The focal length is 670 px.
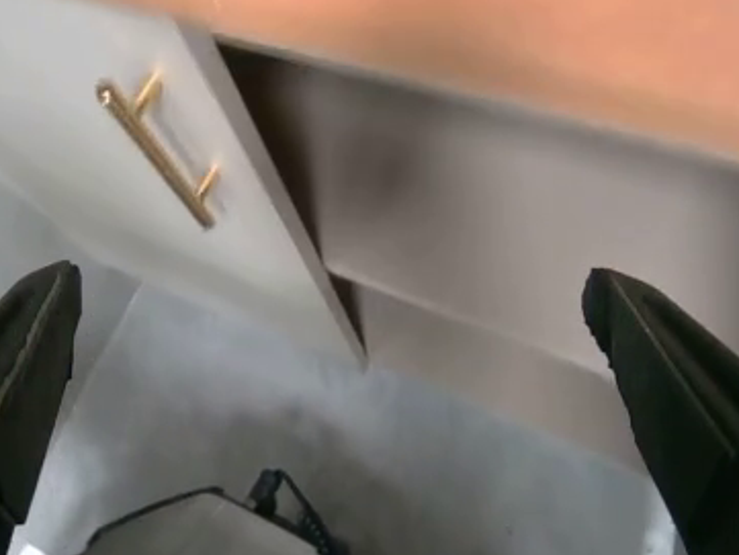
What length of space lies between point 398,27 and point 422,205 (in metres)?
0.384

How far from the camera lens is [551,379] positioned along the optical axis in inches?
32.03

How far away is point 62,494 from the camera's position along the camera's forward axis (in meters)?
0.937

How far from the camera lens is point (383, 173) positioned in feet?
2.082

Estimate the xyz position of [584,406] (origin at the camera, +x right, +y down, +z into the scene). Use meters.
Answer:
(0.245, 0.150, 0.799)

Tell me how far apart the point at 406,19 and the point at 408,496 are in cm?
73.5

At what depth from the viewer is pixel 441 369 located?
0.837 m

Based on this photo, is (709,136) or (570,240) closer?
(709,136)

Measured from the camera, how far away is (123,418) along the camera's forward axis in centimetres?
95.9

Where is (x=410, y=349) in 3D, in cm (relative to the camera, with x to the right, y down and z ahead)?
(4.9, 9.1, 85.1)

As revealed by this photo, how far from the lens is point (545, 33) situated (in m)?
0.236

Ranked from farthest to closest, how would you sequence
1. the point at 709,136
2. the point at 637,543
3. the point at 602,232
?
the point at 637,543 → the point at 602,232 → the point at 709,136

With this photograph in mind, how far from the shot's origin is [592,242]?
589 mm

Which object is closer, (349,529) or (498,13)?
(498,13)

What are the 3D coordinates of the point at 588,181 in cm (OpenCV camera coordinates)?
(18.8, -8.3, 61.1)

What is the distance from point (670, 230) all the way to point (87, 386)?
2.690 feet

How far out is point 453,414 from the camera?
0.897 meters

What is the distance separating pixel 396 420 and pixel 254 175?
0.584 m

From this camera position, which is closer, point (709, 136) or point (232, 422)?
point (709, 136)

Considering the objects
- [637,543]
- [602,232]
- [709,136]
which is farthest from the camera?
[637,543]

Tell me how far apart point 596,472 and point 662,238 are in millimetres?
384

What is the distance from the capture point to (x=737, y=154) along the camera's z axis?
0.212 meters

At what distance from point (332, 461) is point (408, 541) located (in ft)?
0.461
